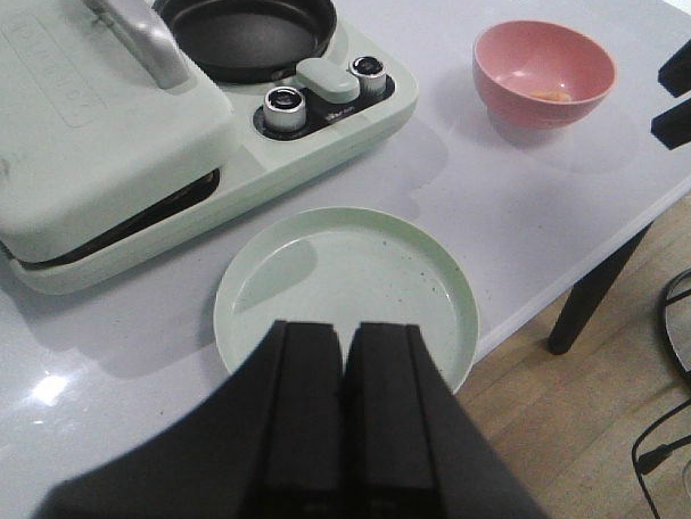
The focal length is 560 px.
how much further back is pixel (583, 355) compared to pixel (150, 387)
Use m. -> about 0.933 m
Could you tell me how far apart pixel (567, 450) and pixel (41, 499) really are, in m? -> about 1.085 m
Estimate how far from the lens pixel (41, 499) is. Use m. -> about 0.332 m
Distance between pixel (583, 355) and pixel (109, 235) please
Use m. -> about 1.197 m
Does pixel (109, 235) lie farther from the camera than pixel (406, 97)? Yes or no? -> no
